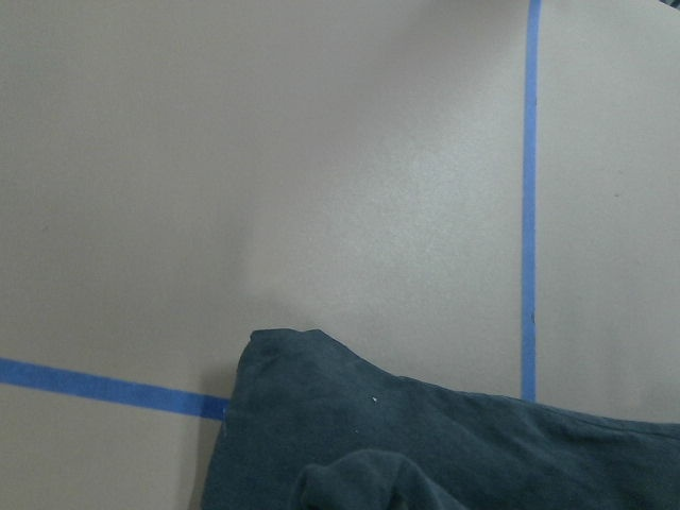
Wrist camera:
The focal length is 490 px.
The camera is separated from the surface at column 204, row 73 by 27.9 cm.
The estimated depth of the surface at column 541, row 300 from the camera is 30.4 cm.
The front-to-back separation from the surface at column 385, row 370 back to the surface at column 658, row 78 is 14.3 cm.
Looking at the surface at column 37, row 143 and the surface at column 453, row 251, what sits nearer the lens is the surface at column 37, row 143.
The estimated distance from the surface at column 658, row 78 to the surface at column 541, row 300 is 24.2 cm.
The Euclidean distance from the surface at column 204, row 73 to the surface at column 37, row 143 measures 9.4 cm.
